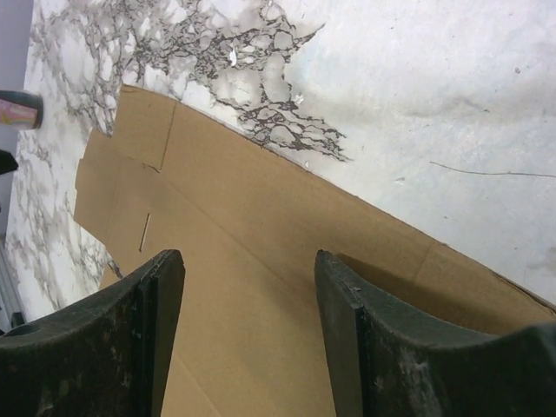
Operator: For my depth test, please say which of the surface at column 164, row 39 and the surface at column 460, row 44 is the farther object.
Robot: The surface at column 164, row 39.
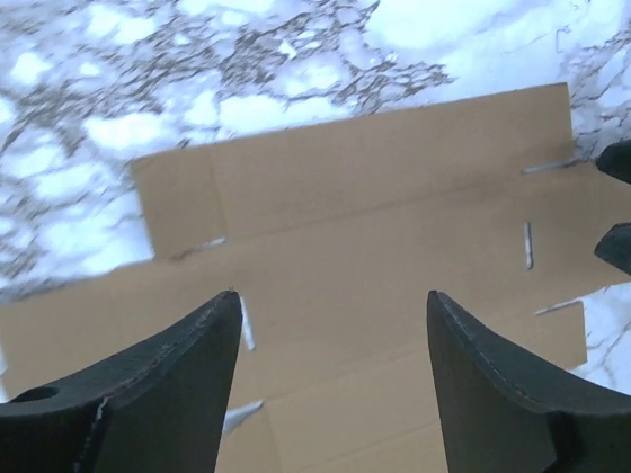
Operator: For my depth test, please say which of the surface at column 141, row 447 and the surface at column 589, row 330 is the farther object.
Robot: The surface at column 589, row 330.
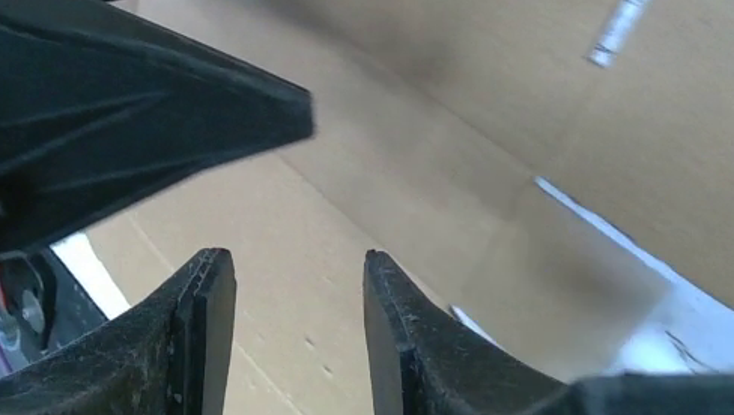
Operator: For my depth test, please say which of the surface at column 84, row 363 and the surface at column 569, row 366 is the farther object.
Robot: The surface at column 569, row 366.
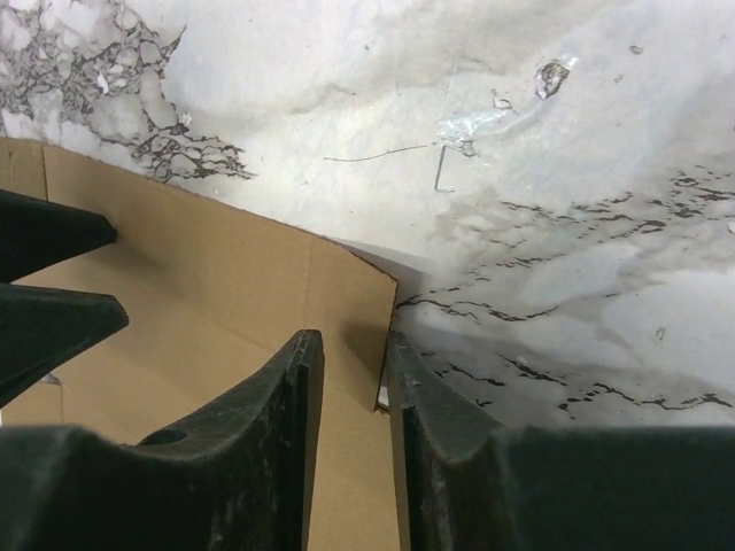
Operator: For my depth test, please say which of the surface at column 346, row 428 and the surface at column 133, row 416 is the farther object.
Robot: The surface at column 133, row 416.
